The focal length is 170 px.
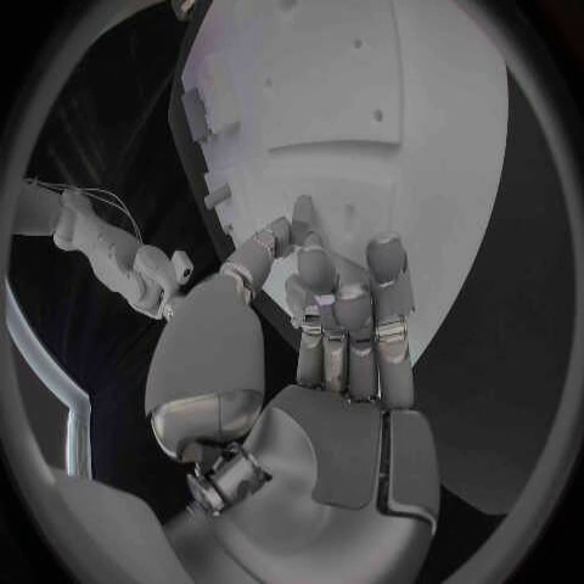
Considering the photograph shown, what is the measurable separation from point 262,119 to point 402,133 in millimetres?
115

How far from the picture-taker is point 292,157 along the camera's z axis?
0.394ft

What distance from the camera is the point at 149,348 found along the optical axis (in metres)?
1.04

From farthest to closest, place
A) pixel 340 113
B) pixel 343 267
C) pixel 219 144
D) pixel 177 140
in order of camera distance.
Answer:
1. pixel 177 140
2. pixel 219 144
3. pixel 343 267
4. pixel 340 113

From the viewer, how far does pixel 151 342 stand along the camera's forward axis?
3.590 ft

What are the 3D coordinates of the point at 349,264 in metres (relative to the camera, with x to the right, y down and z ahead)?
(0.044, -0.017, 0.127)

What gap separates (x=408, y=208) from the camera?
76mm

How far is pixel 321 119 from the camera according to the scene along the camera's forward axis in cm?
7.8

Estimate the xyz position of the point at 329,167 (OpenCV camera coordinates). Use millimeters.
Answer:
(24, -70, 103)

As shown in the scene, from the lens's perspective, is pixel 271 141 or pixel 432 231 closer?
pixel 432 231

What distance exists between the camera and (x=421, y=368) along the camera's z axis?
12.2 cm

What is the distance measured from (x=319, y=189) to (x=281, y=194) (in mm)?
49

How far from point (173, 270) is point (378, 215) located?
1.233 ft

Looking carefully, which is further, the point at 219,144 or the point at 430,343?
the point at 219,144

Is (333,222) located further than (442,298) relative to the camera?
Yes

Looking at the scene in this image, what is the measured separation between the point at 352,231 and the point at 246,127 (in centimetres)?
13.9

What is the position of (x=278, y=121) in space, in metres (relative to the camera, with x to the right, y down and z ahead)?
(-0.013, -0.105, 0.101)

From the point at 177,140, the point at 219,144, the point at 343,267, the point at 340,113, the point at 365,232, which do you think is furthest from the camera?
the point at 177,140

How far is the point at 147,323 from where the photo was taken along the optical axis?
3.986 ft

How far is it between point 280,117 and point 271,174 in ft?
0.15

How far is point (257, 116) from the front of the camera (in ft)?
0.38

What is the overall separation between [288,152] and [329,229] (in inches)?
2.48

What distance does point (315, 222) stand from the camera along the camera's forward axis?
127 mm
